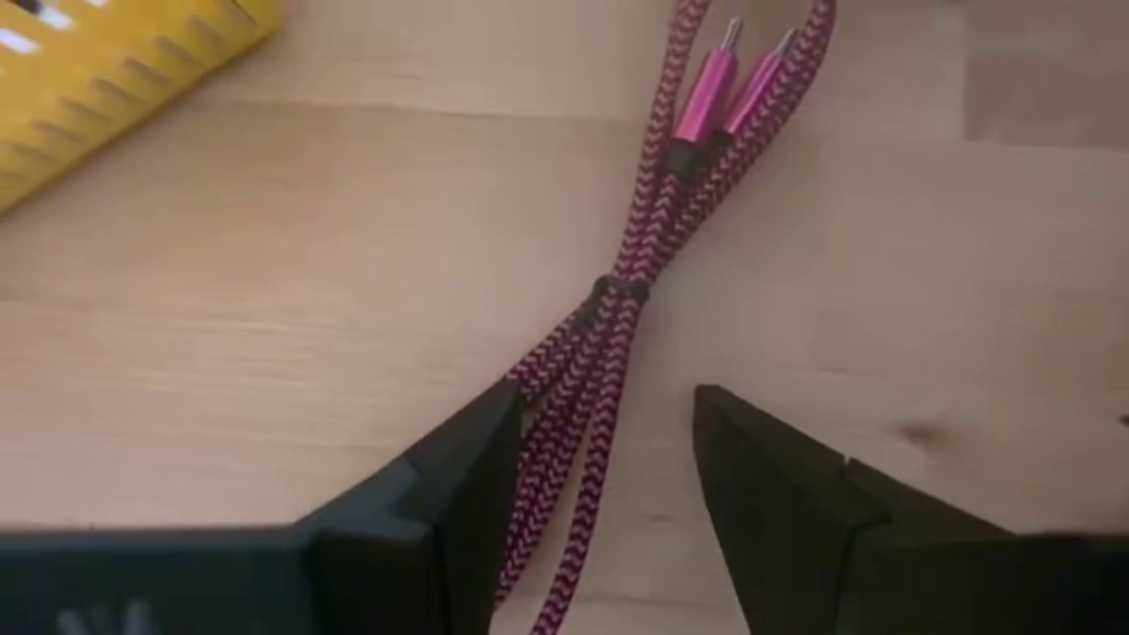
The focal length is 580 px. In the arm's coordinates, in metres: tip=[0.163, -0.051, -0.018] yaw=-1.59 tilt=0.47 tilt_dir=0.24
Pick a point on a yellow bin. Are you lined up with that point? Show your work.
Yellow bin: at (99, 55)
Spot straight below the gripper: (618, 414)
Error right in the picture: about -0.091 m
Error up in the picture: about 0.064 m
Picture right, in the arm's axes = (cos(yaw), sin(yaw)) = (cos(-1.59), sin(-1.59)) = (-0.019, -1.000)
Picture up, in the arm's axes = (-sin(yaw), cos(yaw)) = (1.000, -0.019)
Move = error right * picture right + error up * picture up = -0.091 * (-0.019, -1.000) + 0.064 * (1.000, -0.019) = (0.066, 0.090) m
New position = tip + move = (0.163, -0.051) + (0.066, 0.090) = (0.229, 0.039) m
Length of the move = sqrt(0.066^2 + 0.090^2) = 0.112 m
Lined up (within 0.02 m)? 0.112 >= 0.02, so no
